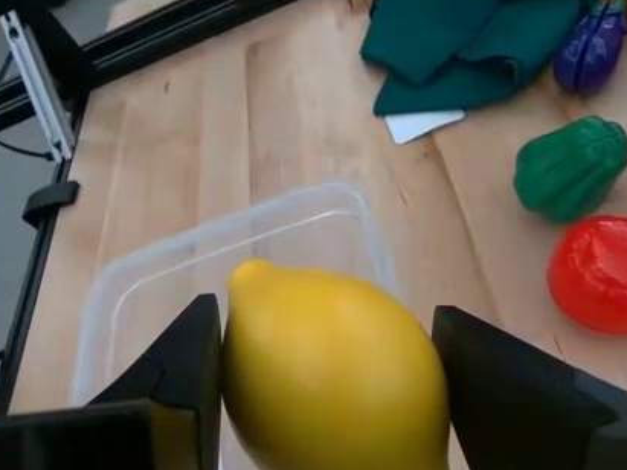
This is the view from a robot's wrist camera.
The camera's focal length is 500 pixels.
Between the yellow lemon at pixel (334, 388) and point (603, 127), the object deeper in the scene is point (603, 127).
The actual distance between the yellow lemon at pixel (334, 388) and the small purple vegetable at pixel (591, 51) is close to 11.8 inches.
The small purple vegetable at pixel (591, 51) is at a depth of 11.7 inches.
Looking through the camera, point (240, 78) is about 18.1 inches away.
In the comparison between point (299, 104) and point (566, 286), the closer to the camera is point (566, 286).
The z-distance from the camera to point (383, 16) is 15.8 inches.
